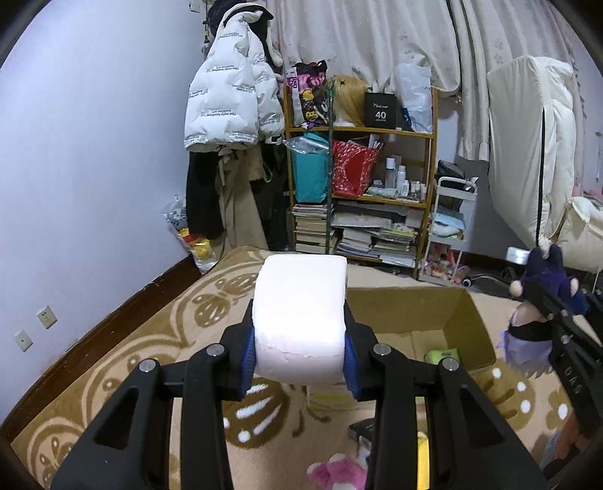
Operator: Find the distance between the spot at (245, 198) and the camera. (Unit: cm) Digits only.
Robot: 113
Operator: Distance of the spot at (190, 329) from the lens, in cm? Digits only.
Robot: 41
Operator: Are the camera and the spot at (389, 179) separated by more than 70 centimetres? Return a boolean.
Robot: true
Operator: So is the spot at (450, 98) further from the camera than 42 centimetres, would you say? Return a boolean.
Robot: true
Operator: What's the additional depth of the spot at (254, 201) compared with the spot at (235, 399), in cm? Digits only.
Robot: 108
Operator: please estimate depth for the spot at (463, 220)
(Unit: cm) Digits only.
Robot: 94
